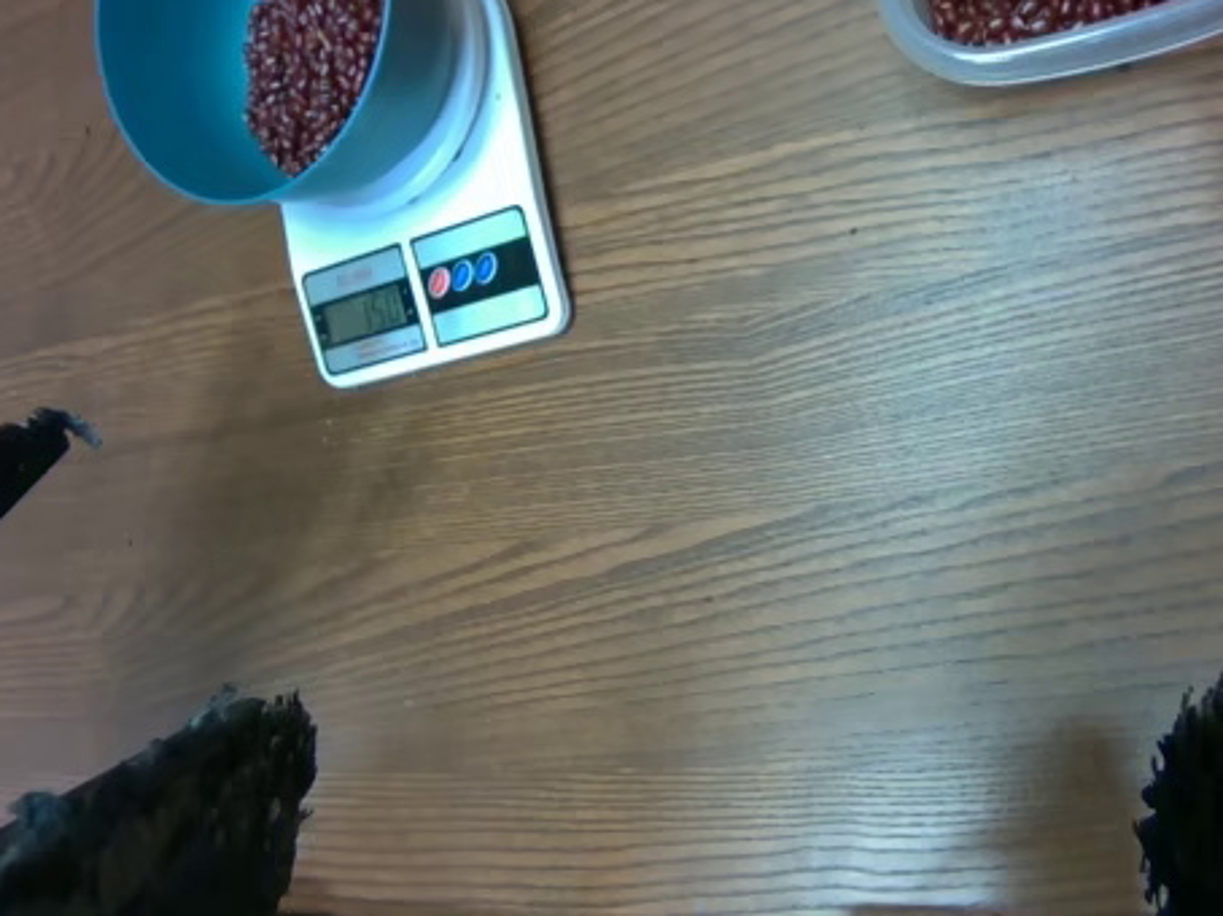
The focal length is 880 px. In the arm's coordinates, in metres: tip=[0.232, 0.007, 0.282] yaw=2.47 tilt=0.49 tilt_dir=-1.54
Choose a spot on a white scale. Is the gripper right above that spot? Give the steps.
White scale: at (421, 254)
Where the gripper would land: (966, 472)
Error right in the picture ≈ -0.265 m
Error up in the picture ≈ 0.099 m
Picture right, in the arm's axes = (cos(yaw), sin(yaw)) = (cos(2.47), sin(2.47)) = (-0.783, 0.622)
Picture up, in the arm's axes = (-sin(yaw), cos(yaw)) = (-0.622, -0.783)
Move = error right * picture right + error up * picture up = -0.265 * (-0.783, 0.622) + 0.099 * (-0.622, -0.783) = (0.146, -0.242) m
Target = tip + move = (0.232, 0.007) + (0.146, -0.242) = (0.378, -0.235) m
Distance to move = sqrt(0.146^2 + (-0.242)^2) = 0.283 m
Lined up (within 0.02 m)? 0.283 >= 0.02, so no
